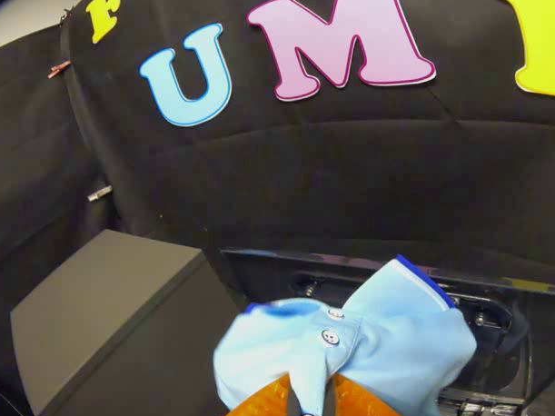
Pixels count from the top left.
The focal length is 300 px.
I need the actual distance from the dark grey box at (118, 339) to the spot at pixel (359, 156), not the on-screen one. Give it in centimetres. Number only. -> 60.2
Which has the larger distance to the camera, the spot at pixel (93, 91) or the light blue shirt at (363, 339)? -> spot at pixel (93, 91)
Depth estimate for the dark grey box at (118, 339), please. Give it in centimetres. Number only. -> 24.5
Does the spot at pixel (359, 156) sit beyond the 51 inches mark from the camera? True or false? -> False.
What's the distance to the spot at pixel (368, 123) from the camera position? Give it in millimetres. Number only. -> 594
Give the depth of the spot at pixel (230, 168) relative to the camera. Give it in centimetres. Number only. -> 85.0
